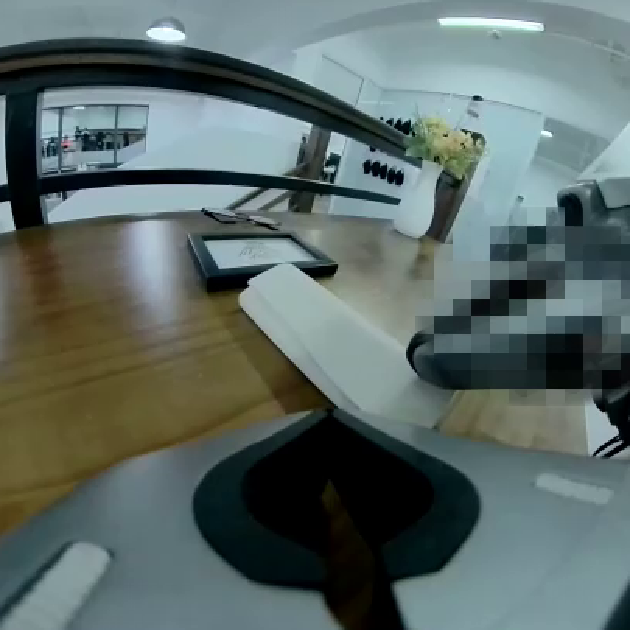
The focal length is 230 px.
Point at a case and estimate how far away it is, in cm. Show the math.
Location: (322, 319)
Edge pixels: (317, 387), (367, 321)
Span in pixels = sqrt((367 - 317)^2 + (387 - 321)^2) = 83 px
Actual span: about 5.4 cm
Depth = focal length * actual span / span in pixels = 230 * 5.4 / 83 = 15.0 cm
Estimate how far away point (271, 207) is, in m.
2.10
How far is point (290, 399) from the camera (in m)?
0.13
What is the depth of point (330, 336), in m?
0.15
